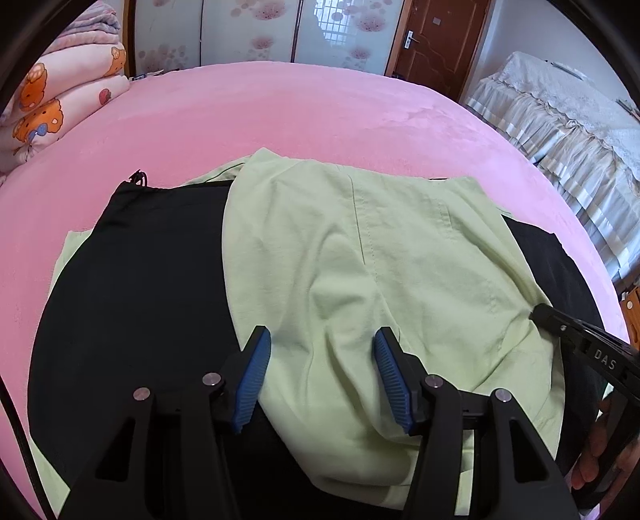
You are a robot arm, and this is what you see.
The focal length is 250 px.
<question>Give me the range from the camera to the pink bed at pixel column 280, row 112. A rough figure will do.</question>
<answer>0.34 m</answer>
<question>Not the pixel distance, the real one: how far is the point at column 330, row 445 from the pink bed at pixel column 280, row 112? A rough figure will do.</question>
<answer>0.43 m</answer>
<question>Estimate the camera's range to the point at column 247, row 227. A rough figure will do.</question>
<answer>0.15 m</answer>
<question>distance from camera to the point at column 272, row 334? A rough figure will do.</question>
<answer>0.11 m</answer>
<question>Work out how far the point at column 411, row 87 is from the camera's viewpoint. A rough figure will do.</question>
<answer>0.78 m</answer>
